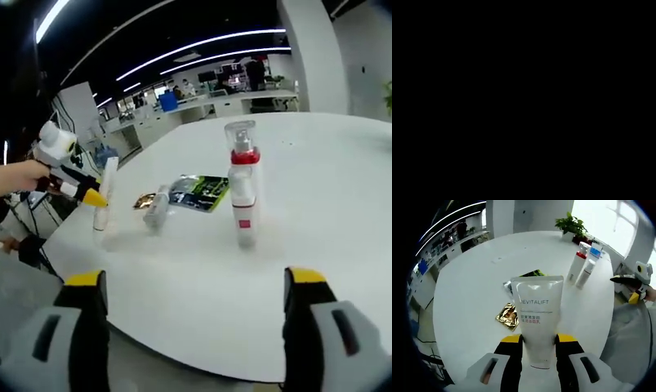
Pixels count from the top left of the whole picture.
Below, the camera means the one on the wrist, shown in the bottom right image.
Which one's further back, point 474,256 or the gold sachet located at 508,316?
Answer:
Probably point 474,256.
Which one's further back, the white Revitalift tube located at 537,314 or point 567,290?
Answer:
Probably point 567,290.
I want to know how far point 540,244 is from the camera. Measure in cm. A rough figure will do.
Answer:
About 56 cm.
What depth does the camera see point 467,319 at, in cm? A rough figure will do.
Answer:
Somewhere near 19 cm.
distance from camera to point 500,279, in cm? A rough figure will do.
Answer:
Roughly 30 cm from the viewpoint.
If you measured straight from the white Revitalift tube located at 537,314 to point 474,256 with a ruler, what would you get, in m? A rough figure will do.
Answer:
About 0.65 m, straight-line.
